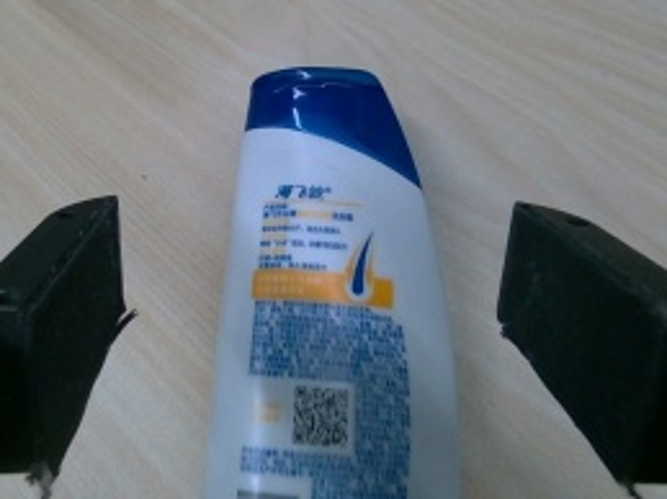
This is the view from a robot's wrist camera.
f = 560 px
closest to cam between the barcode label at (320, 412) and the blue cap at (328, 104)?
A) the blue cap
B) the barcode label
B
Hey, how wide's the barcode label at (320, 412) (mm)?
12 mm.
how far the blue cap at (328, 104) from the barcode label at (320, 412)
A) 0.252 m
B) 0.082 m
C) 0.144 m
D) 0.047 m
B
